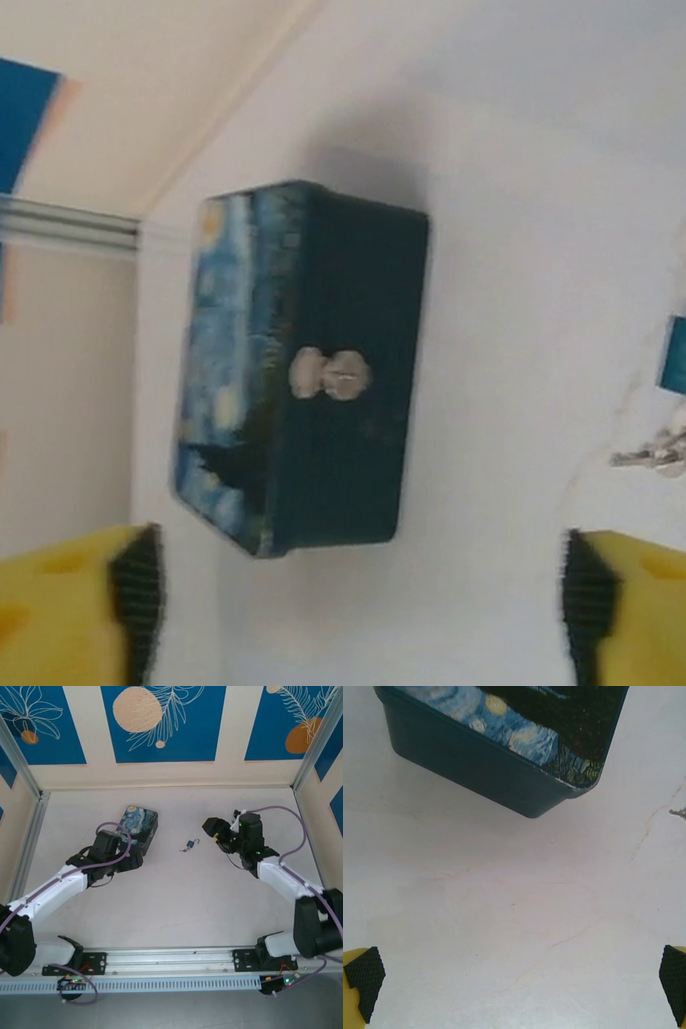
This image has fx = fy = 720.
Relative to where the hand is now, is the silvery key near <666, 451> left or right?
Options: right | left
right
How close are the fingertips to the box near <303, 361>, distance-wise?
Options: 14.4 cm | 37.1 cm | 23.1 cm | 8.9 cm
23.1 cm
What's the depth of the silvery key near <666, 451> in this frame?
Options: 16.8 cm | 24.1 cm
24.1 cm
